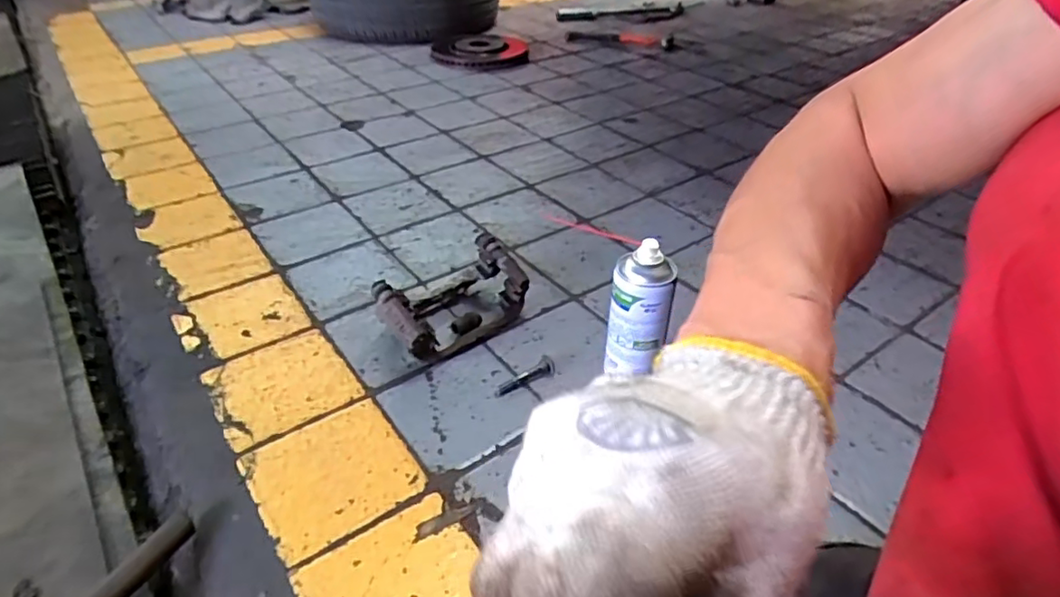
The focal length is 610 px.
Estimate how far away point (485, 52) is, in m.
1.720
